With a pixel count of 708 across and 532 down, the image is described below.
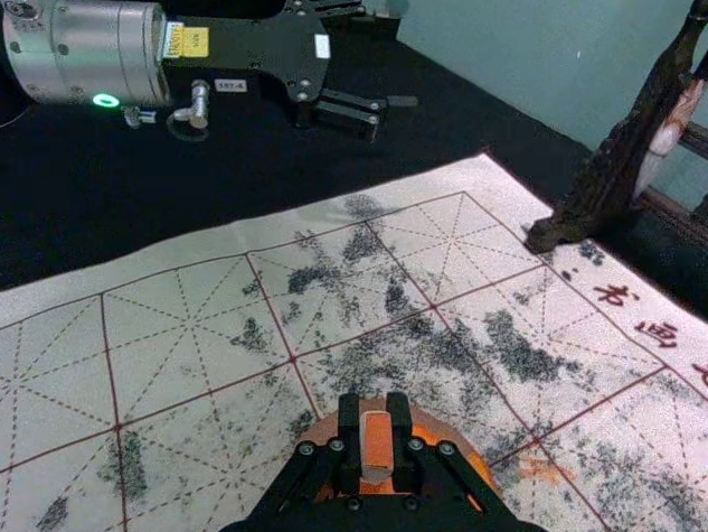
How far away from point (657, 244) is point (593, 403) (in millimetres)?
168

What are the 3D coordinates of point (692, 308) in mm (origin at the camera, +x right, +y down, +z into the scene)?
(225, 28, 291)

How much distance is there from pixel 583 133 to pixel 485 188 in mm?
142

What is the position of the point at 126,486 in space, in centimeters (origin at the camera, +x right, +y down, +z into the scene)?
(-10.9, 10.5, 20.8)

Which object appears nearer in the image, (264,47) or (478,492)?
(478,492)

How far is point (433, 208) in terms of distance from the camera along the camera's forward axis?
36.7 cm

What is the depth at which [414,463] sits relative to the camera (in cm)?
14.2

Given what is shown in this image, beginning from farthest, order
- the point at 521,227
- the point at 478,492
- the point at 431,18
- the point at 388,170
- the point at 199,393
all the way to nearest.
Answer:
the point at 431,18
the point at 388,170
the point at 521,227
the point at 199,393
the point at 478,492

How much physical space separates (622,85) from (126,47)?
401mm

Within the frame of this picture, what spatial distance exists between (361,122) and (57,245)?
24.5 cm

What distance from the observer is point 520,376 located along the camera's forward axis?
254mm

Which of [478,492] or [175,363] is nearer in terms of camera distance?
[478,492]

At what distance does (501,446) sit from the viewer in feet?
0.740

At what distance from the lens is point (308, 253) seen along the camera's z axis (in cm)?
32.7

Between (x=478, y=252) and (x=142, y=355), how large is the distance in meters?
0.238

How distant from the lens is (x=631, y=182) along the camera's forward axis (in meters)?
0.285

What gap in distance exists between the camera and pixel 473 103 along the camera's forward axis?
51.2cm

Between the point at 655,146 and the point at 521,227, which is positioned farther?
the point at 521,227

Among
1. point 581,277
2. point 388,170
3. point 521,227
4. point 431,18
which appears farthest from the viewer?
point 431,18

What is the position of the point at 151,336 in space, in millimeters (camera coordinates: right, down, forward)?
(-124, 43, 269)

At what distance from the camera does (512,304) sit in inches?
11.60

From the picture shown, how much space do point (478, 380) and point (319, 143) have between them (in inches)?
11.21

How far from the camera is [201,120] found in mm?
242
